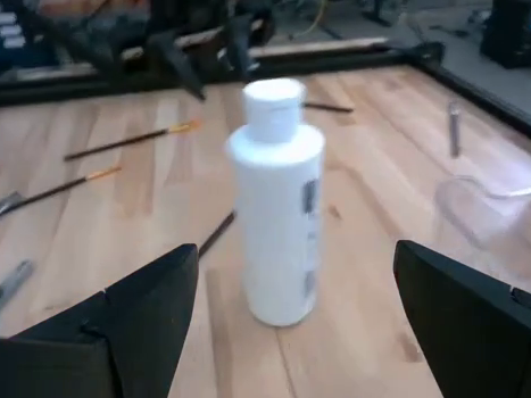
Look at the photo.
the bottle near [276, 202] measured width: 5 cm
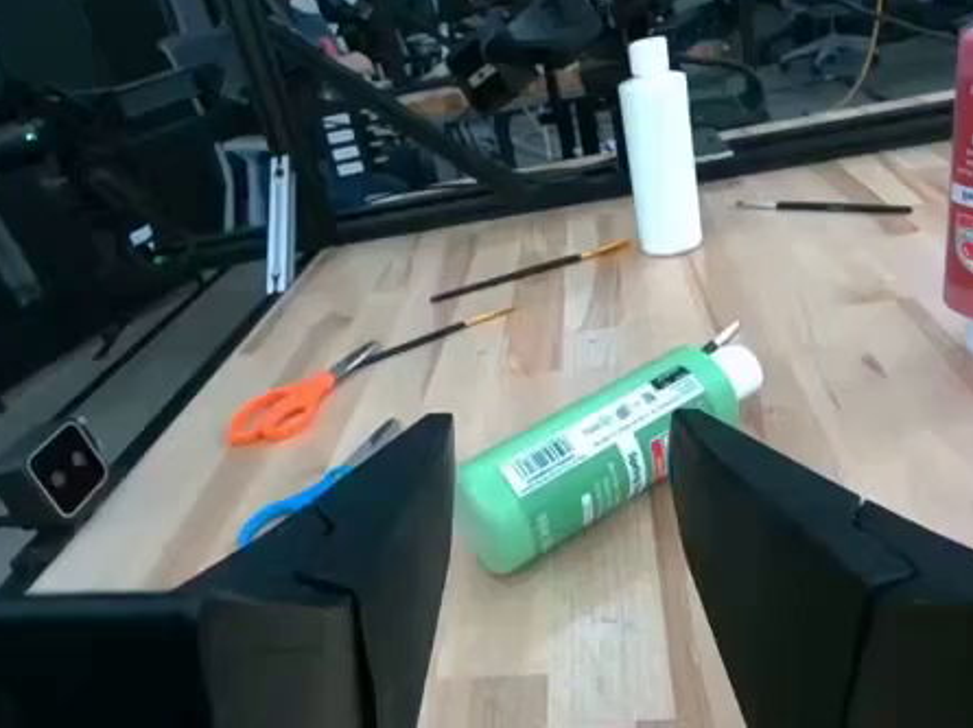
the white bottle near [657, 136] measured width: 5 cm
